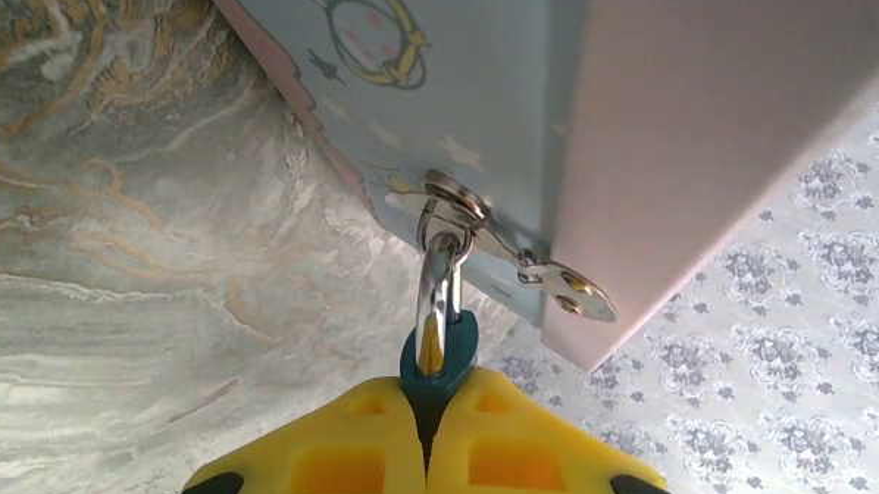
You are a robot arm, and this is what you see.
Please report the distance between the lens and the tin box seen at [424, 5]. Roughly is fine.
about 2 inches
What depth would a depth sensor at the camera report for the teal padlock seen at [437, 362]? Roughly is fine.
about 3 inches
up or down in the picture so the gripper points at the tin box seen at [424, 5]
up
